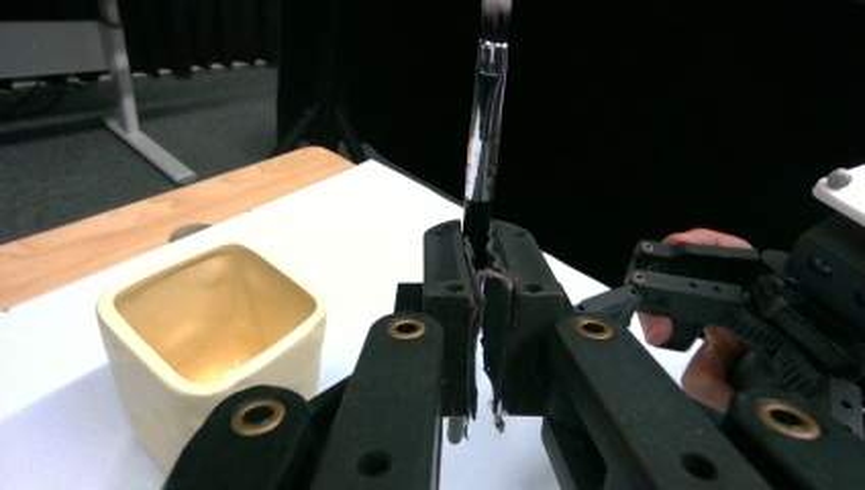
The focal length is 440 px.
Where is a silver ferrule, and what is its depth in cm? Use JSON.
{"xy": [490, 68], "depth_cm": 8.8}
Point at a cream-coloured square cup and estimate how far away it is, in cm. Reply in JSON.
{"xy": [211, 321], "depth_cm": 26.9}
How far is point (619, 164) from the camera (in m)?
0.901
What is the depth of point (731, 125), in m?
0.768
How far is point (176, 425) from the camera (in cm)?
19.1
